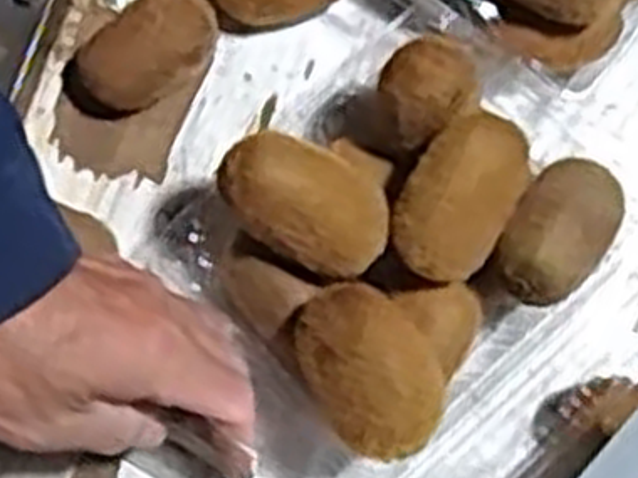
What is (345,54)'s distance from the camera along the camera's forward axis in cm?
56.9

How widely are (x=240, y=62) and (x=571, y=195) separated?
0.159 m

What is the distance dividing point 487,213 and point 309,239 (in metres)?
0.067

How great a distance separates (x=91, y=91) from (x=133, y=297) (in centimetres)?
12.5

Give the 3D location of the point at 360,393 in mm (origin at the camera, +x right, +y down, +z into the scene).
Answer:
(15, 56, 474)

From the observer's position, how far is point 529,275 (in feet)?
1.612

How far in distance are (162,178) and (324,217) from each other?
10.6cm

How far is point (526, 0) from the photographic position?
51.1 centimetres

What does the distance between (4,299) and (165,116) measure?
0.492 ft

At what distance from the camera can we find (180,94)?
1.842 feet

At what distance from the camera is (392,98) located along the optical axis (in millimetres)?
499

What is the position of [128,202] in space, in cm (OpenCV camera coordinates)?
(-8.2, -1.6, 55.8)

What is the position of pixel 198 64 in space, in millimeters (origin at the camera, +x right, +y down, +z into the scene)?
(-51, -74, 549)

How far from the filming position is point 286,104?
1.864 ft

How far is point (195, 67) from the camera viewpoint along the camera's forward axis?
55.0 cm

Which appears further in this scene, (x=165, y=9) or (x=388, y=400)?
(x=165, y=9)

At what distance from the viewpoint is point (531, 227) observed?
0.493 metres

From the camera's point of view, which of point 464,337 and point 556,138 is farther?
point 556,138

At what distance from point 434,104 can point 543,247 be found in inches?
2.67

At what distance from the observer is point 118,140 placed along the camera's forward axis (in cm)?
56.2
